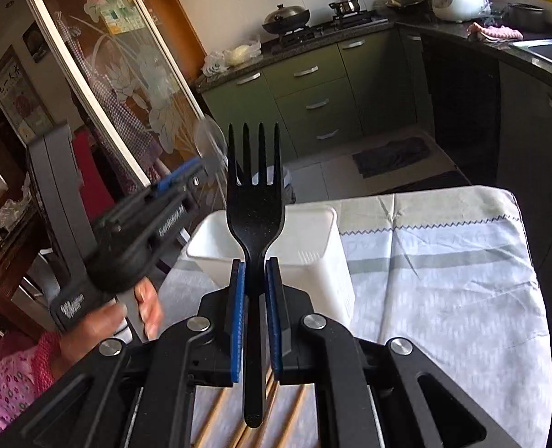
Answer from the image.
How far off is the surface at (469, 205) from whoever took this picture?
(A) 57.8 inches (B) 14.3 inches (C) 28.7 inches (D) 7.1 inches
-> (B) 14.3 inches
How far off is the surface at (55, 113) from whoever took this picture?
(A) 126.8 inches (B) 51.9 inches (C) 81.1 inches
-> (C) 81.1 inches
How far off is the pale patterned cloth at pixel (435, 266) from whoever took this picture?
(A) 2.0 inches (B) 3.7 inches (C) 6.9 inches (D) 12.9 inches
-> (D) 12.9 inches
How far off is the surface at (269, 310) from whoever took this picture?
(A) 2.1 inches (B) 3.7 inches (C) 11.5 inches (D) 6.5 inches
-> (B) 3.7 inches
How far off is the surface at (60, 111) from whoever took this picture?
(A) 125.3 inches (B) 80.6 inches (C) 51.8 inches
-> (B) 80.6 inches
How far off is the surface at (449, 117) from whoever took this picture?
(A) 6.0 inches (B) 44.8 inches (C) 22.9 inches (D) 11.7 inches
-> (B) 44.8 inches
